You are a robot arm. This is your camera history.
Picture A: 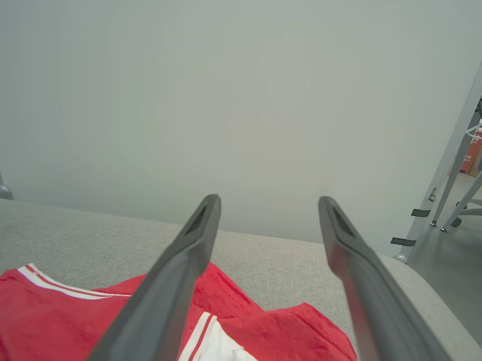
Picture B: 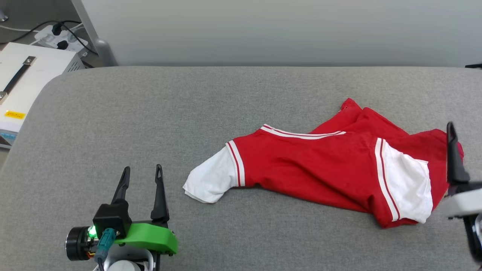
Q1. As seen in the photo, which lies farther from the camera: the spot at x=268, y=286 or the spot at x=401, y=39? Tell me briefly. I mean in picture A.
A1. My answer is the spot at x=401, y=39.

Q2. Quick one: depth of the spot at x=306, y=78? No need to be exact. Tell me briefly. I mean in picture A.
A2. Depth: 520 mm.

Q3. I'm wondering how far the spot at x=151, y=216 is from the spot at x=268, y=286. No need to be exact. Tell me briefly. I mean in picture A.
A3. 469 mm

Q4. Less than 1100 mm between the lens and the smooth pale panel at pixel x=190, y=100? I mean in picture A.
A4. Yes.

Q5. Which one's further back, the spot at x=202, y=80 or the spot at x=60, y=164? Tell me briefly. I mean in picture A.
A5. The spot at x=60, y=164 sits farther back.

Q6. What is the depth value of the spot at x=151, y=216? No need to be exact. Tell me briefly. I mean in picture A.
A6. About 705 mm.

